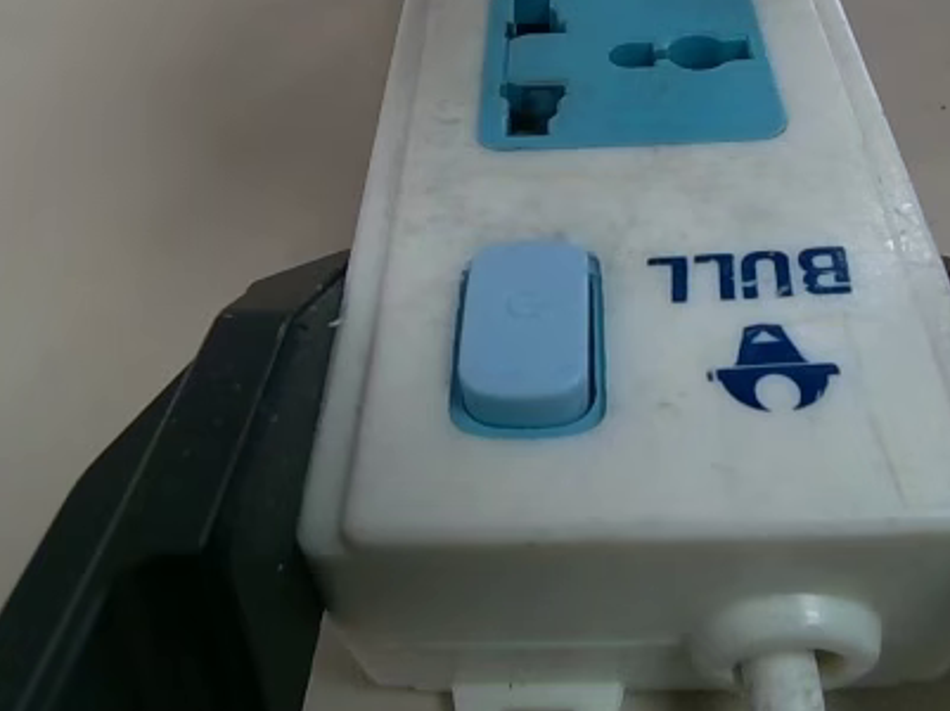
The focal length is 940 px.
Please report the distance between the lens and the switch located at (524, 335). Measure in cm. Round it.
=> Approximately 8 cm
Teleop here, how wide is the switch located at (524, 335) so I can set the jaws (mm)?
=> Approximately 12 mm
